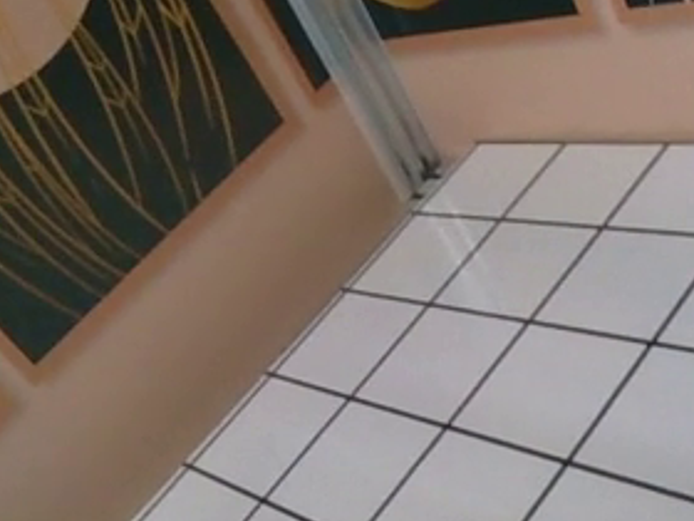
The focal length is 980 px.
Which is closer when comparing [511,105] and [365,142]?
[511,105]

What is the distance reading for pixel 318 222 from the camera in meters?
0.92

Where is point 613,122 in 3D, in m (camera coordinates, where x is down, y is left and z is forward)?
(-0.108, -0.213, 0.797)

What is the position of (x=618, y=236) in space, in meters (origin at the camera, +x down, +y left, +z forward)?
(-0.016, -0.195, 0.708)

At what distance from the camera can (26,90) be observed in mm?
745

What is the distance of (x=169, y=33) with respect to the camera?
2.683 ft

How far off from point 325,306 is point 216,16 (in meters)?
0.26

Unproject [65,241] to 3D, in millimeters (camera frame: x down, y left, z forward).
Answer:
(-13, 216, 768)

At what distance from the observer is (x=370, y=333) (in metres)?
0.77

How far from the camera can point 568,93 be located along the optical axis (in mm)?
808

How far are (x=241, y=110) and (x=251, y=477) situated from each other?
32.9 centimetres

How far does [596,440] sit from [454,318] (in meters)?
0.19

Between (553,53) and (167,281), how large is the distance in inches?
14.21

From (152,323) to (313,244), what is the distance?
178 mm

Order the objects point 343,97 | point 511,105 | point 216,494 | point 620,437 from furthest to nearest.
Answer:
point 343,97 → point 511,105 → point 216,494 → point 620,437

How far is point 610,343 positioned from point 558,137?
27.6 centimetres

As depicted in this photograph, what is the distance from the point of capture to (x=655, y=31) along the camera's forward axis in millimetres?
715

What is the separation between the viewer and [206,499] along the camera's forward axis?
704 mm

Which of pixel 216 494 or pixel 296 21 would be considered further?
pixel 296 21

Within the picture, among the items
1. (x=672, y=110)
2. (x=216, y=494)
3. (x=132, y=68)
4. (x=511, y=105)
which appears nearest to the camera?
(x=216, y=494)

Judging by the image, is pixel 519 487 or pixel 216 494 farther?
pixel 216 494

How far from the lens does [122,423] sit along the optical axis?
0.80 m

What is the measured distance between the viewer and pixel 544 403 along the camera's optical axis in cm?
60.9
